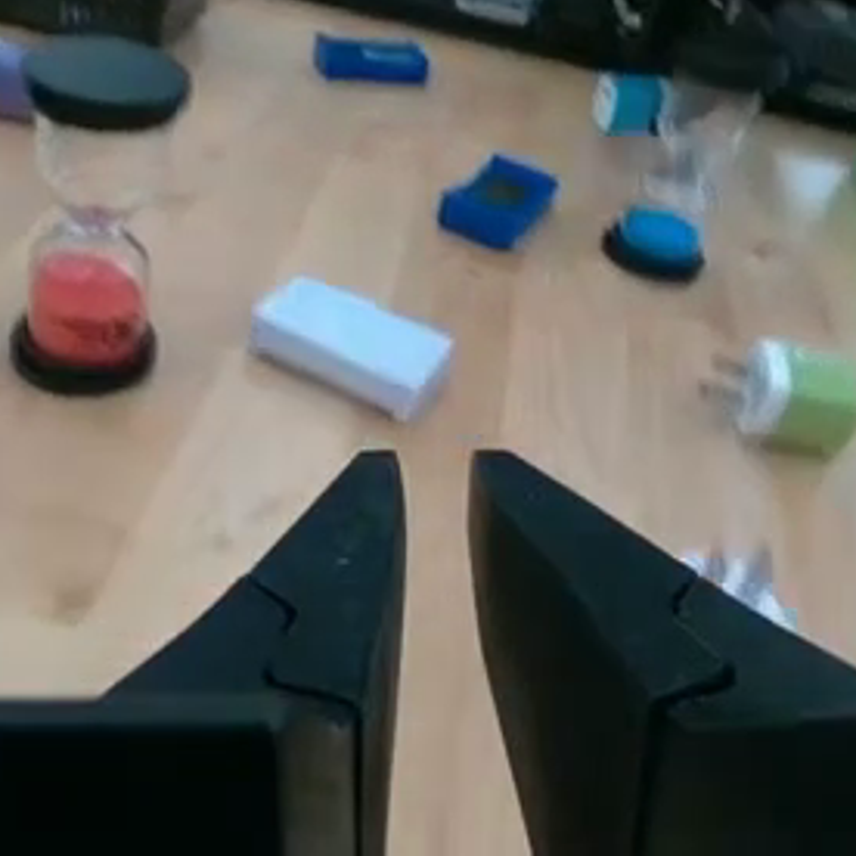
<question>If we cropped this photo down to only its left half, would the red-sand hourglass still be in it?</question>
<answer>yes</answer>
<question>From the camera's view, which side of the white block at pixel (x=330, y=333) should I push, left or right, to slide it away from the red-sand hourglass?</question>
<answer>left</answer>
